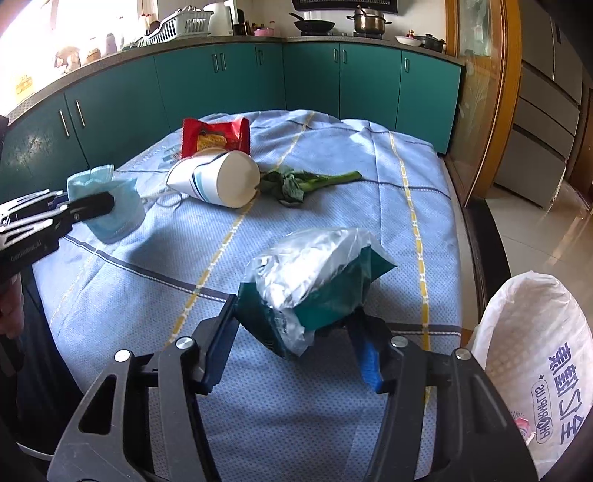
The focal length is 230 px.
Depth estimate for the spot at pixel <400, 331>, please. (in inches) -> 4.9 in
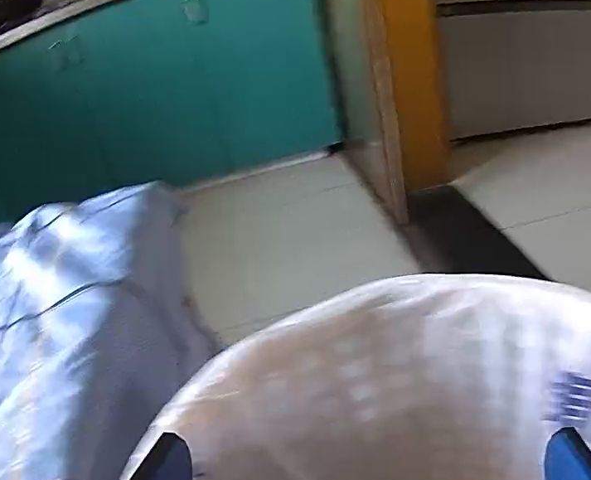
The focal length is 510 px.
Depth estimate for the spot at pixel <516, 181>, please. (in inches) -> 56.4 in
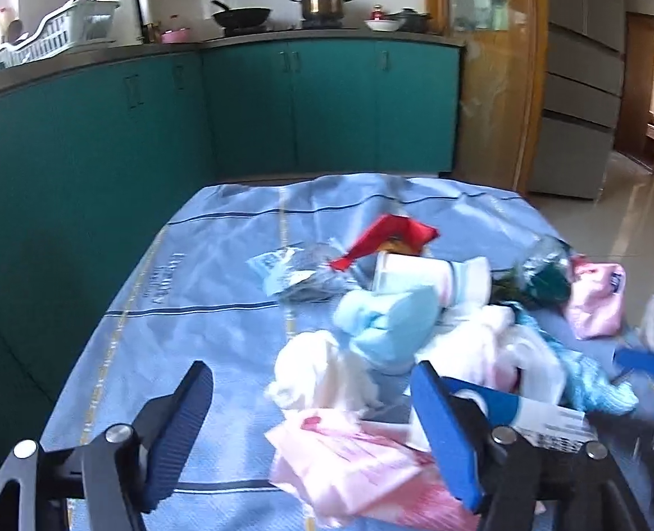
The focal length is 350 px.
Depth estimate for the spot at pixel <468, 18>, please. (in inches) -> 50.8 in
